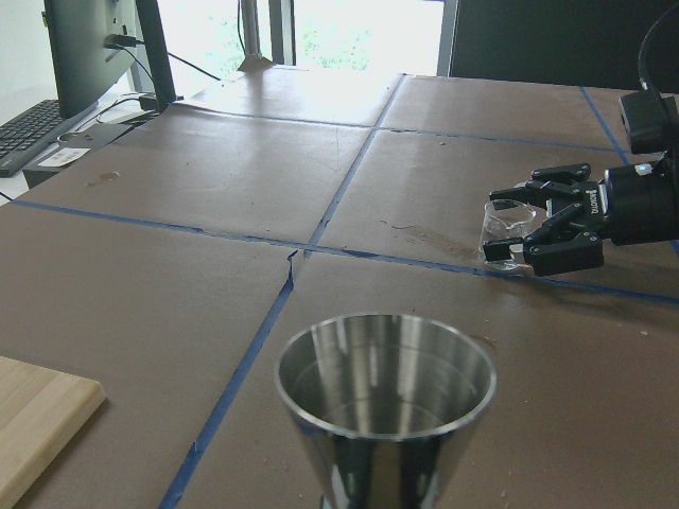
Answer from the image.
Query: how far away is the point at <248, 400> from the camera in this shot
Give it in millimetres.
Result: 369 millimetres
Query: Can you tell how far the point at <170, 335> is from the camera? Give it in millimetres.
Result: 426 millimetres
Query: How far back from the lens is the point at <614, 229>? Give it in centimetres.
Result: 43.6 centimetres
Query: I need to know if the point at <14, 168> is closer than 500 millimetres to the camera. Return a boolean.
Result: false
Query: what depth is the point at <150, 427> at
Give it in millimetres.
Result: 347 millimetres
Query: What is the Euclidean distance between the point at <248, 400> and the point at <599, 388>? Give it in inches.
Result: 10.6 inches
